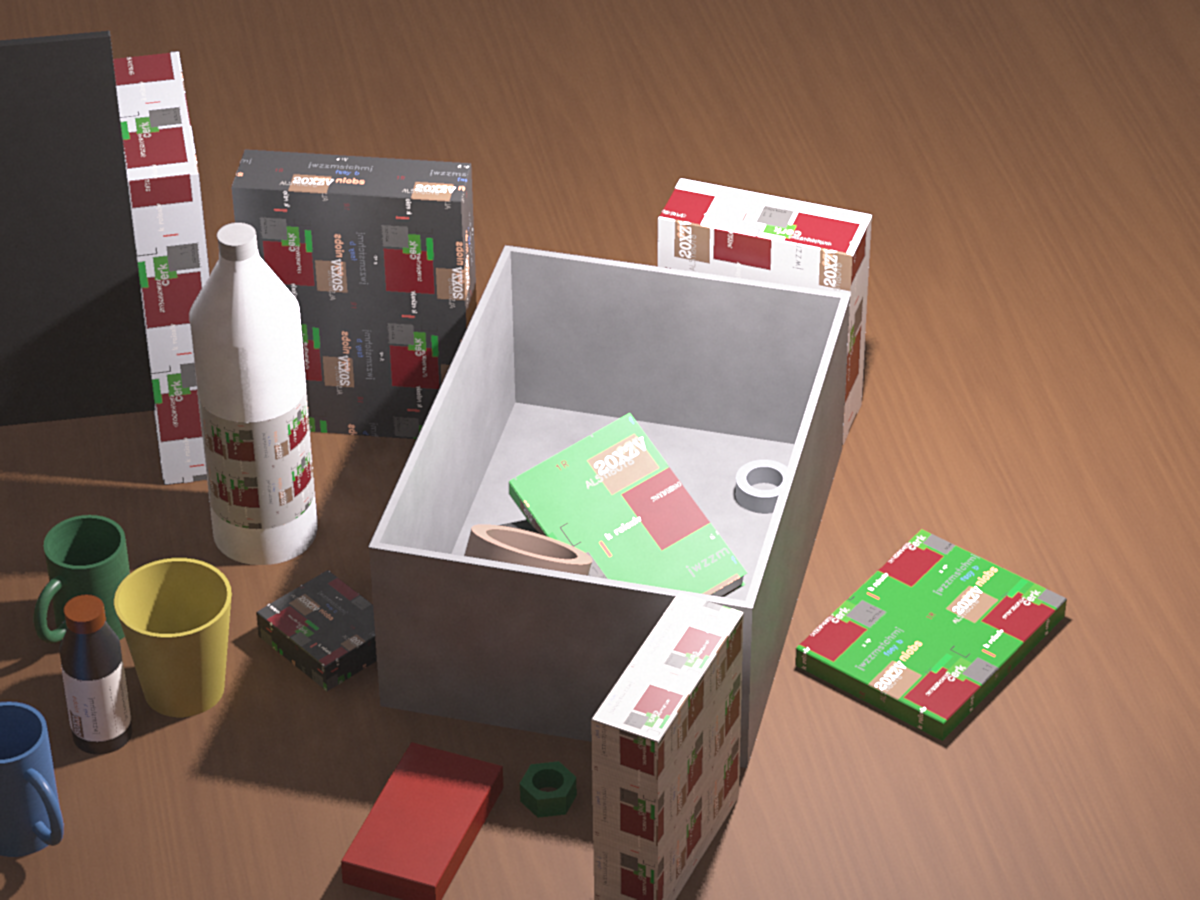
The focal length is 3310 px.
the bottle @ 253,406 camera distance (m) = 2.67
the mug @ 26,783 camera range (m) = 2.48
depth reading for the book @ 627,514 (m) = 2.71
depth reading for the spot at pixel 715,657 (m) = 2.40
